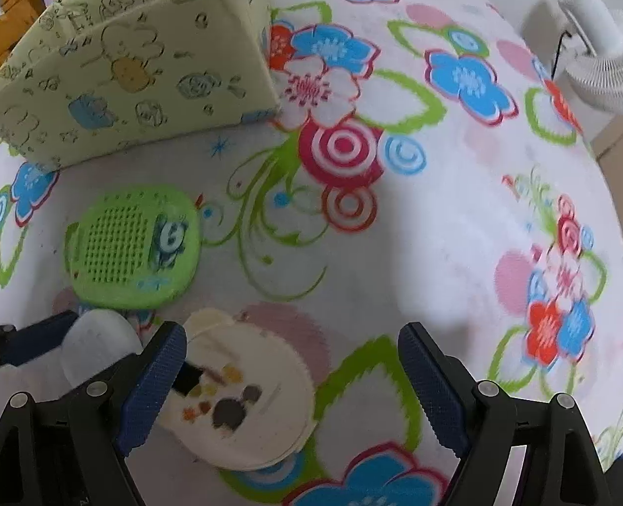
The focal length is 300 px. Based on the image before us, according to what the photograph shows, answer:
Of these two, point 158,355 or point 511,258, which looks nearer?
point 158,355

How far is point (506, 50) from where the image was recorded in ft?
0.67

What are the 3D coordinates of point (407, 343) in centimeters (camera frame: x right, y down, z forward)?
(3.6, 3.4, 10.7)

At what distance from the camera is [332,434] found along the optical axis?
128 millimetres

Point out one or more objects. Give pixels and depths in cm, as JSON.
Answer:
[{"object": "cream disc", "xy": [244, 391], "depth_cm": 12.6}]

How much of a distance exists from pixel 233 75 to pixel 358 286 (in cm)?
12.3

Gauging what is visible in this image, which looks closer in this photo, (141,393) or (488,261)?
(141,393)

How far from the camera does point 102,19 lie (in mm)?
164

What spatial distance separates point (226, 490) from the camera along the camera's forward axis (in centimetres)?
11.9

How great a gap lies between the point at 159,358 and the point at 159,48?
0.13m

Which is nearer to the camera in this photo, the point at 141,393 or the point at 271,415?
the point at 141,393

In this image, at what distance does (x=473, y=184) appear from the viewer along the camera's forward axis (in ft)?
0.53

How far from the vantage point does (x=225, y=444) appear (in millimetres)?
118

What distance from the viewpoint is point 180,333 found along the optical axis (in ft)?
0.35

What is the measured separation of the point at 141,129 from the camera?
0.15 m

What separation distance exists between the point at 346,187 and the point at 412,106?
0.263ft

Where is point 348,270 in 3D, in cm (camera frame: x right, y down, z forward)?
(1.8, 0.9, 15.0)

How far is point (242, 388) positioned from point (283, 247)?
0.07 m
